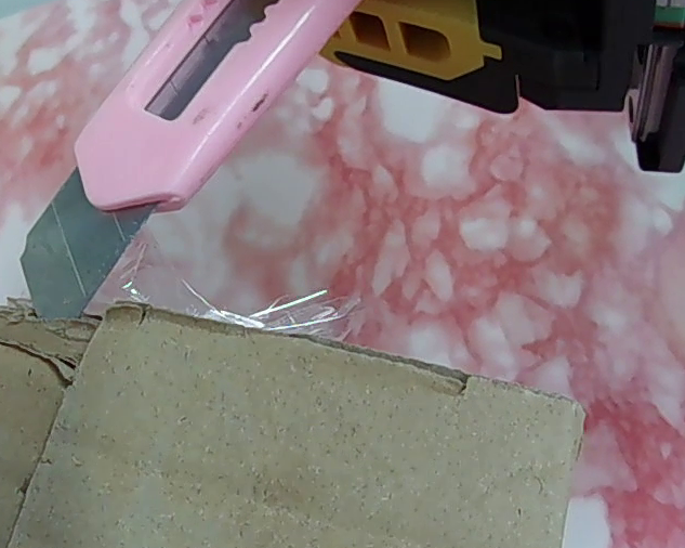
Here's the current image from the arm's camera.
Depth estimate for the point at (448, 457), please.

~0.081 m

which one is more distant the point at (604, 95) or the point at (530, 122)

The point at (530, 122)

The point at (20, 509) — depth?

~0.080 m

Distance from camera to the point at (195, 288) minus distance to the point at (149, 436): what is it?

~0.227 m

